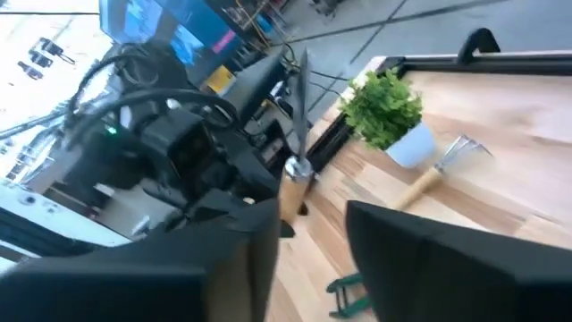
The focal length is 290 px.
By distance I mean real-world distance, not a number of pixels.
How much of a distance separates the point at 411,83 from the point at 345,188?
264 millimetres

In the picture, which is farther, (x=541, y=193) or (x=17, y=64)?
(x=17, y=64)

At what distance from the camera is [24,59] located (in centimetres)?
345.6

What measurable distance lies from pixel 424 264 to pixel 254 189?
20.2 cm

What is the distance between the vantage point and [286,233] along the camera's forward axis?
0.737ft

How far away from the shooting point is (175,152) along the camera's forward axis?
240mm

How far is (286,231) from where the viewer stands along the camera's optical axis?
224mm

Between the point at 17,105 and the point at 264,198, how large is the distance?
4.77 meters

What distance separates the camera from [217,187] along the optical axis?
0.26 m

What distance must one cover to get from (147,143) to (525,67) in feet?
1.67

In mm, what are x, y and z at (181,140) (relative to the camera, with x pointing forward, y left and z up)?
(240, 86, 18)

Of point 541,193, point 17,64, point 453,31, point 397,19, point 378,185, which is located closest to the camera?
point 541,193

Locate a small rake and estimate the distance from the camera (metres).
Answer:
(438, 168), 0.405 metres

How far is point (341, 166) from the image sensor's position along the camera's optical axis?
1.977 feet

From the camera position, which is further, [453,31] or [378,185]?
[453,31]

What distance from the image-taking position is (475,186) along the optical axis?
14.58 inches

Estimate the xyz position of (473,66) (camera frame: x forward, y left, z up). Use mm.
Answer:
(487, -316, 162)

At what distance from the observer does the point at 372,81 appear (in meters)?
0.40
